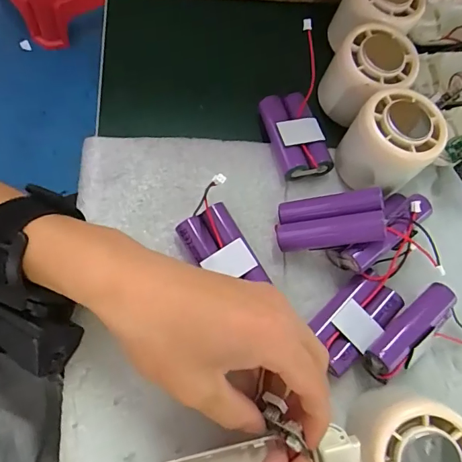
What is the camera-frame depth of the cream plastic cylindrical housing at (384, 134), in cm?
30.0
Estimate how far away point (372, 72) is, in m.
0.295
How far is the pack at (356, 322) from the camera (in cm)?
27.9
